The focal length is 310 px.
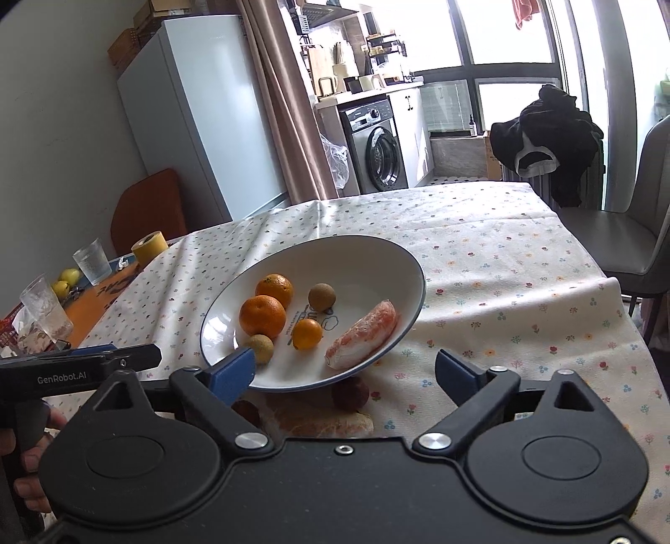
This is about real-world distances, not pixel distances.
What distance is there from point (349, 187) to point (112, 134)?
1.29 m

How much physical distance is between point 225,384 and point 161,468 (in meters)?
0.06

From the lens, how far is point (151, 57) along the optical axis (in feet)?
2.60

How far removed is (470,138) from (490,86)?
0.53 meters

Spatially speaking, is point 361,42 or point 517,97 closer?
point 517,97

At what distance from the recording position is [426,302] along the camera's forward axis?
0.926ft

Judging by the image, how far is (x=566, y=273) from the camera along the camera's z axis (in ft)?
0.84

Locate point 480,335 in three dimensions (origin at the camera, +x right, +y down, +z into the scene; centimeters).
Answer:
(10.9, 4.7, 22.8)

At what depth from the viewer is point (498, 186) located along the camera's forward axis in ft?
1.54

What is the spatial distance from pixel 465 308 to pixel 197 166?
1.09 meters

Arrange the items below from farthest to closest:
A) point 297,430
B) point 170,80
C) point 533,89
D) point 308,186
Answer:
1. point 533,89
2. point 308,186
3. point 170,80
4. point 297,430

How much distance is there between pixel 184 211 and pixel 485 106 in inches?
99.17

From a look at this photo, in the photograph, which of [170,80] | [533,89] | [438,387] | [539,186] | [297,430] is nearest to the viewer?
[297,430]

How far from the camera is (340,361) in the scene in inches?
8.88

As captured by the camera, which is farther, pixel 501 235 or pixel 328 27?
pixel 328 27

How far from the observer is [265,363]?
9.98 inches

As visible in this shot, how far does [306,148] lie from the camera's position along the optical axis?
129.3 centimetres

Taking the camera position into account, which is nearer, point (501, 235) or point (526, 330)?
point (526, 330)

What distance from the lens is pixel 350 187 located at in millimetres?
1693

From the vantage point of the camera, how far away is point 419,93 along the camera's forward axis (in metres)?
2.38

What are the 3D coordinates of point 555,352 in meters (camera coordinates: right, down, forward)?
(0.162, 0.059, 0.194)

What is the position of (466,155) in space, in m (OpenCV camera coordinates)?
(1.084, -1.059, 2.462)

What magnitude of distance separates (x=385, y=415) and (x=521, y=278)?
0.613 ft
